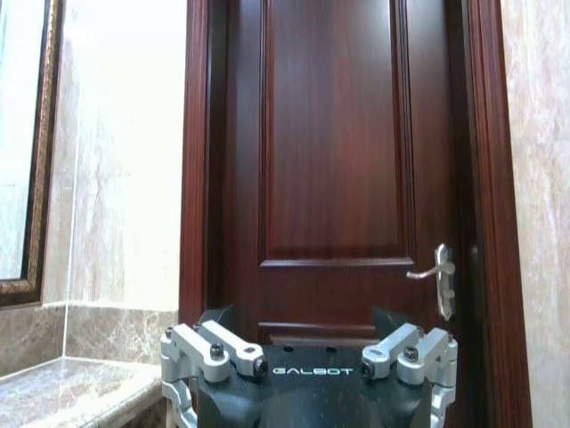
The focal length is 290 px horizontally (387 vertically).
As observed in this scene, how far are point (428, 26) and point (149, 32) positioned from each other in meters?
0.877

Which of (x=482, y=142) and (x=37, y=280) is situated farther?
(x=37, y=280)

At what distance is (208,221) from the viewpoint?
32.53 inches

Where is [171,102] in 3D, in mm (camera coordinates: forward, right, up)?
(891, -367, 263)

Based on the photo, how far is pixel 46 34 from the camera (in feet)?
2.711

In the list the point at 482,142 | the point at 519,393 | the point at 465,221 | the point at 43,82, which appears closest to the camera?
the point at 519,393

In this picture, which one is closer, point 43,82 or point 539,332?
point 539,332

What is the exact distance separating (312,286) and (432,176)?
0.412 meters

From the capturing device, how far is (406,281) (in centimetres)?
79.3

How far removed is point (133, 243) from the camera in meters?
0.861

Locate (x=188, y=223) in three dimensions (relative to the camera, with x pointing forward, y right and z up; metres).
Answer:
(0.810, -0.285, -0.015)

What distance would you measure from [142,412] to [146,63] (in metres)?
0.770

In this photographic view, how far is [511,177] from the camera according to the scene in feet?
2.159

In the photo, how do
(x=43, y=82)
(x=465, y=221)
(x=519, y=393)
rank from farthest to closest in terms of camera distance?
(x=43, y=82)
(x=465, y=221)
(x=519, y=393)

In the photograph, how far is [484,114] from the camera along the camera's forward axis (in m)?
0.692

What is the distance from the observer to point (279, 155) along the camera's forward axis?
0.905 metres

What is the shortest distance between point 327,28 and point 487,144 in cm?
53.1

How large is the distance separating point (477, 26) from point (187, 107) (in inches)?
31.28

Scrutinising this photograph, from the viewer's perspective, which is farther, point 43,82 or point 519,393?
point 43,82

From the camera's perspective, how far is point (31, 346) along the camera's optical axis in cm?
76.4

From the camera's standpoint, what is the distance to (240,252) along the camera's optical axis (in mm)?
894

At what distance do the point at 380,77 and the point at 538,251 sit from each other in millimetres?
521

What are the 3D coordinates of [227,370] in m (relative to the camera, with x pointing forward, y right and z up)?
(0.131, -0.028, -0.053)
